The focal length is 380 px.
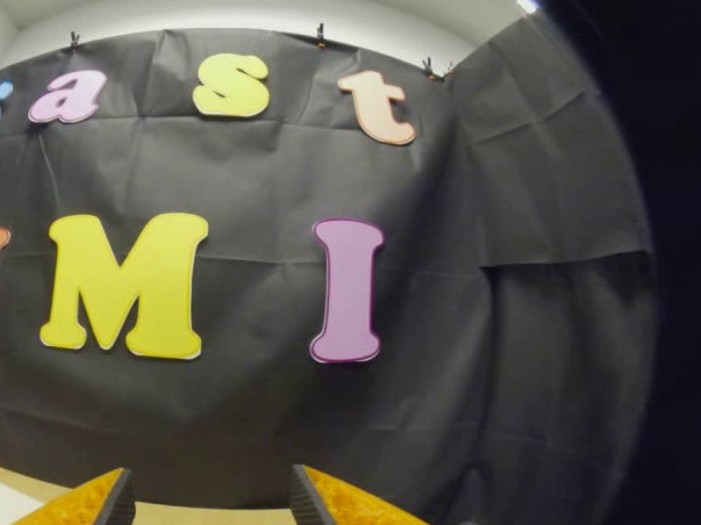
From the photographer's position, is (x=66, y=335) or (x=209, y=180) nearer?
(x=66, y=335)

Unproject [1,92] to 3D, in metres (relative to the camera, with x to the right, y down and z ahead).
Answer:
(-1.019, -0.778, 0.782)

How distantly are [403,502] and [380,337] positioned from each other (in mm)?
497

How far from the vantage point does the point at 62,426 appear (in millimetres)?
579

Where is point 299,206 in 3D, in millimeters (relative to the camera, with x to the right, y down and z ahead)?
(-108, -145, 861)

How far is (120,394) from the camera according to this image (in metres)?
0.63

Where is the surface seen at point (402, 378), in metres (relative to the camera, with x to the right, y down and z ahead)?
(0.134, 0.290, 0.861)

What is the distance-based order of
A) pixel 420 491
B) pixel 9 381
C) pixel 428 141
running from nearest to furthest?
pixel 9 381, pixel 420 491, pixel 428 141

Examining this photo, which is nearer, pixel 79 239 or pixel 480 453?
pixel 79 239

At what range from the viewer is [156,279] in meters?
0.72

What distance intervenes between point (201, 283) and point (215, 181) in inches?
10.88

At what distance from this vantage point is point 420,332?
0.91 meters

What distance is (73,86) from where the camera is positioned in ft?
2.71

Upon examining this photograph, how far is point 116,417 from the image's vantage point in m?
0.61

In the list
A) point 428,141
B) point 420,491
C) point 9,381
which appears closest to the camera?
point 9,381

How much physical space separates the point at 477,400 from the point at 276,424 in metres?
0.58

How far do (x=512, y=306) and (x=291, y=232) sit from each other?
0.65 meters

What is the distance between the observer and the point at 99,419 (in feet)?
1.98

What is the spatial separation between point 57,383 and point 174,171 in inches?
24.47

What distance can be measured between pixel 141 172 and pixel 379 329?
0.68m

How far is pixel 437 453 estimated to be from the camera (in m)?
0.88

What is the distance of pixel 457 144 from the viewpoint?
117.0 centimetres

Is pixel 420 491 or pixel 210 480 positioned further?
pixel 420 491
